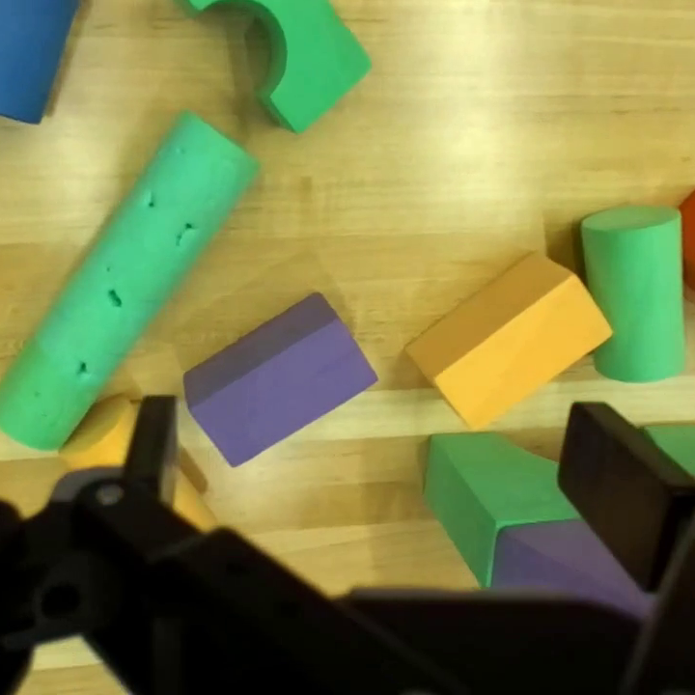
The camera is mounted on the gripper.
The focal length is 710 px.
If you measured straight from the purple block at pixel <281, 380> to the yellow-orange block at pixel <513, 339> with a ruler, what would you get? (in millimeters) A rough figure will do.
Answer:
approx. 100 millimetres
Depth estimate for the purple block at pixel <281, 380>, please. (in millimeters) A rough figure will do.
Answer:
approx. 295 millimetres
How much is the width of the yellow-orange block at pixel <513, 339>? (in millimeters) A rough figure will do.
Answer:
approx. 50 millimetres
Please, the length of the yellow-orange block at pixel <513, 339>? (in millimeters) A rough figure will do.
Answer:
approx. 74 millimetres
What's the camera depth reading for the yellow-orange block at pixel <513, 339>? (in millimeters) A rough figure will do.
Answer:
approx. 301 millimetres
